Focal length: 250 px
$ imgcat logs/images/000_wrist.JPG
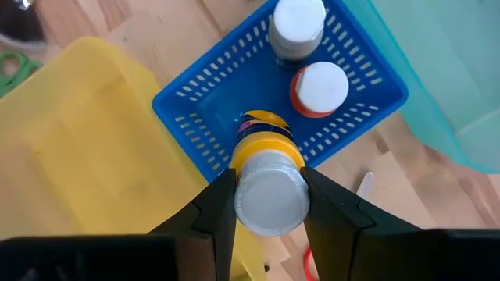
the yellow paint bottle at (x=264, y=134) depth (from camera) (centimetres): 11.6
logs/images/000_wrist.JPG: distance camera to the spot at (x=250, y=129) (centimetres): 13.1
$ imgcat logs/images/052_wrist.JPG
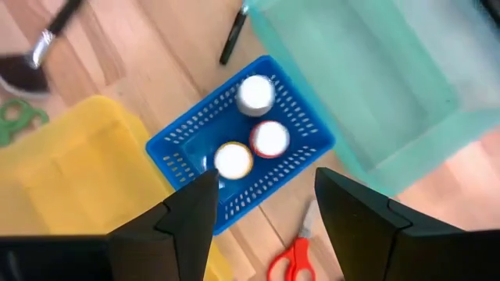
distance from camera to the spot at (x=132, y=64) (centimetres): 30.6
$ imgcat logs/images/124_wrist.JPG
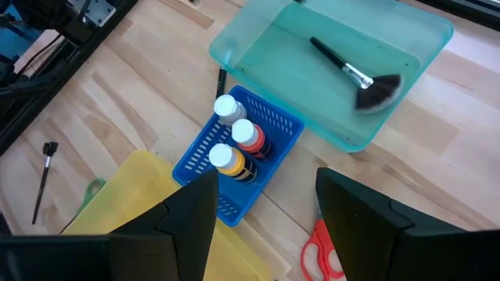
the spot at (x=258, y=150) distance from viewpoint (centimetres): 30.6
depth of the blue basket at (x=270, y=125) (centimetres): 37.4
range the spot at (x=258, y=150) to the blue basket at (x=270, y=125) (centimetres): 7.7
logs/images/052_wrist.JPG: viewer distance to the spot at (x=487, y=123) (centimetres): 24.7
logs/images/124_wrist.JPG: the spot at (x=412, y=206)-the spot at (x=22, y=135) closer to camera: spot at (x=412, y=206)
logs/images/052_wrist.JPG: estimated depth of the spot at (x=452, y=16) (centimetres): 31.1
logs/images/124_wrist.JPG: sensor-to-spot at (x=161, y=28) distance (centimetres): 50.3
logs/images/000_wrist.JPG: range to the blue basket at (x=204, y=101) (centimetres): 24.2
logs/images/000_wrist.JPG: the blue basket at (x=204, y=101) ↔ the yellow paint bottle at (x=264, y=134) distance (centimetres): 13.9
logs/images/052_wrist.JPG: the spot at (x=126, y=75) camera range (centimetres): 30.5
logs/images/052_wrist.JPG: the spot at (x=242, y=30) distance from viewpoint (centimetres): 30.8
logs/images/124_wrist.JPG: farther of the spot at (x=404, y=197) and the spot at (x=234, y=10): spot at (x=234, y=10)
